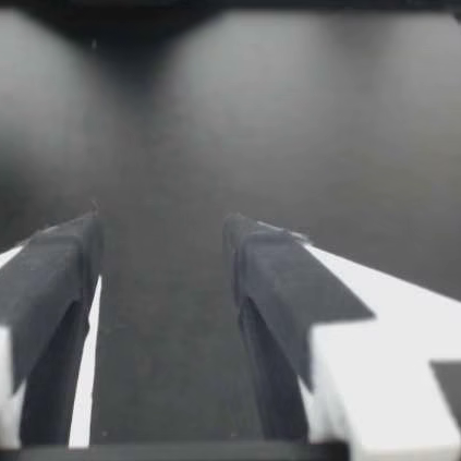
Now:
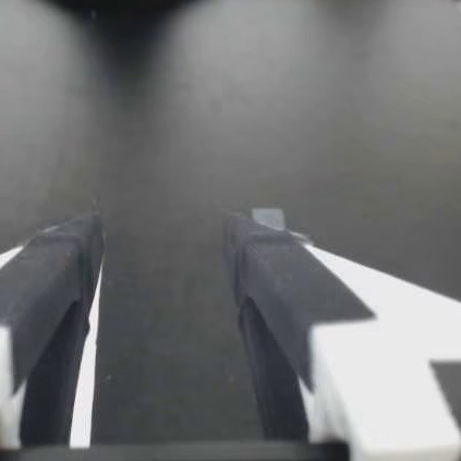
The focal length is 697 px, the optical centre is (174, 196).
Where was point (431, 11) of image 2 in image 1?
[439, 37]
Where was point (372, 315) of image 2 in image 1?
on the gripper
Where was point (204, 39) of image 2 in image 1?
[207, 68]
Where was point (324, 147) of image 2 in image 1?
[331, 182]
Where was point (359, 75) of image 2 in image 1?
[366, 105]
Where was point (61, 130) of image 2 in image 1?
[60, 165]
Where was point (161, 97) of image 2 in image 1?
[163, 129]
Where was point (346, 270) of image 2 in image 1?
on the gripper
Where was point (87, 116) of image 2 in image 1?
[87, 149]
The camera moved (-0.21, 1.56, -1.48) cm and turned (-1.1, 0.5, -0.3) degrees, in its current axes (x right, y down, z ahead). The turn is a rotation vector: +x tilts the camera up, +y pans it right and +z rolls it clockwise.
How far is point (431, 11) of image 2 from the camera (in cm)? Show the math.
Match in image 1: (439, 37)
Lens distortion: small
With the camera's turn undone = (439, 37) rotated by (1.1, -0.5, 0.3) degrees = (434, 25)
Parallax in y = 25 - 11 = 14 px
Pixels from centre = 25 - 196 = -171 px
Depth = (focal length * move down - pixels from centre * move ahead) / parallax = (697 * 1.56 - (-171) * (-1.48)) / 14 = (1087.32 - 253.08) / 14 = 834.24 / 14 = 59.6 cm
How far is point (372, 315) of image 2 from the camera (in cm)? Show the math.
Match in image 1: it moves with the camera, so can't triangulate
Depth by eye: about 7.2 cm
